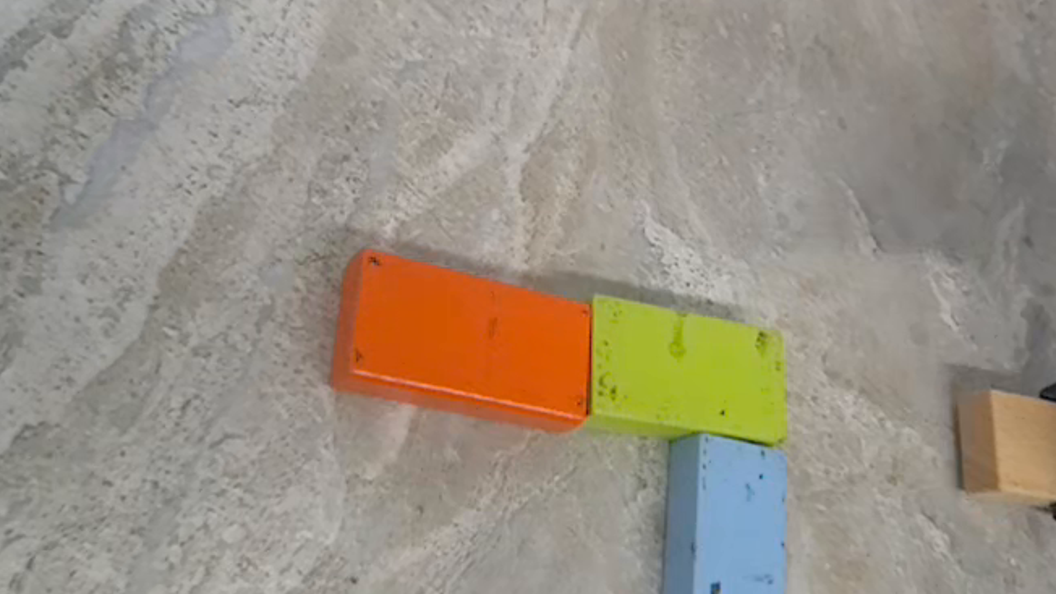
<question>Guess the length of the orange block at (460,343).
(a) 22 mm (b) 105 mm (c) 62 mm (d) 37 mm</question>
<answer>c</answer>
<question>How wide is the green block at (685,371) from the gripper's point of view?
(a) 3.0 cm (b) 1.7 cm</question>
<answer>a</answer>
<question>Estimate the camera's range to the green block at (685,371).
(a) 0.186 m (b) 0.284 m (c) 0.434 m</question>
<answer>b</answer>
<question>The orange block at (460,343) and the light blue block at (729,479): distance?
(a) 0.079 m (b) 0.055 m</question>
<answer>a</answer>
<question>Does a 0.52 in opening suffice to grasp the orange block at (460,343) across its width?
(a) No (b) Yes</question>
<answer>a</answer>
